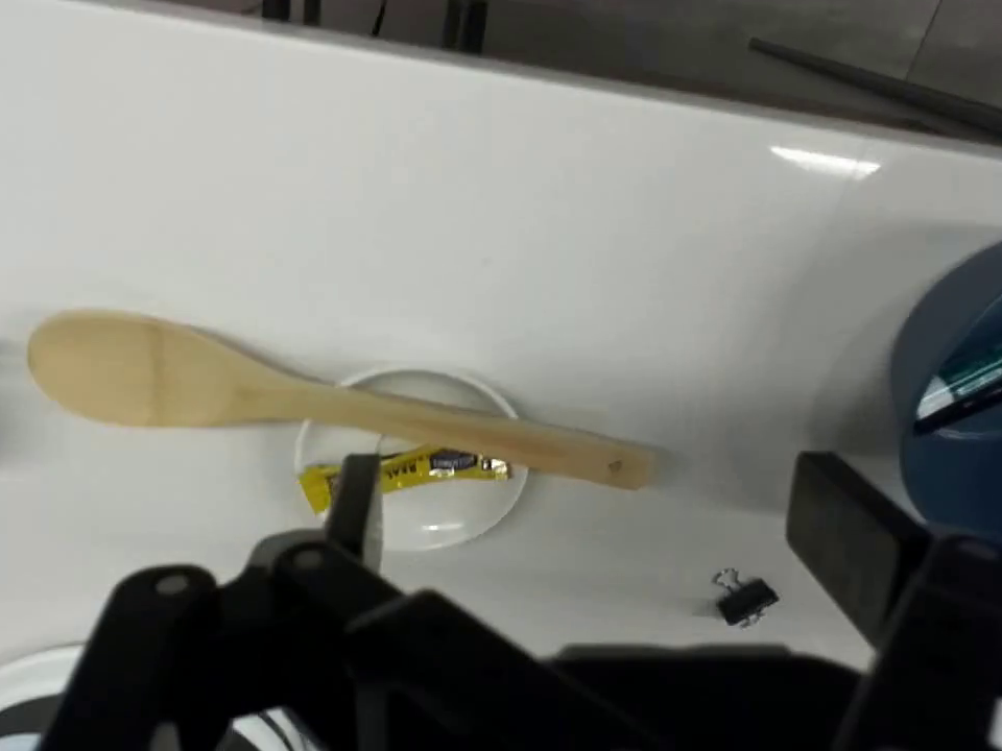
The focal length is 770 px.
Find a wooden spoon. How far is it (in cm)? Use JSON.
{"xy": [133, 371], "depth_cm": 35.0}
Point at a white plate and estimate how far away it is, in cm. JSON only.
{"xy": [438, 514], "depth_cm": 42.0}
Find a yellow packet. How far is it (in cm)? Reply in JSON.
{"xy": [415, 467], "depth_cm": 39.5}
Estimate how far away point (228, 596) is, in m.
0.113
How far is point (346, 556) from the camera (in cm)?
11.5
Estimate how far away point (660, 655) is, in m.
0.097
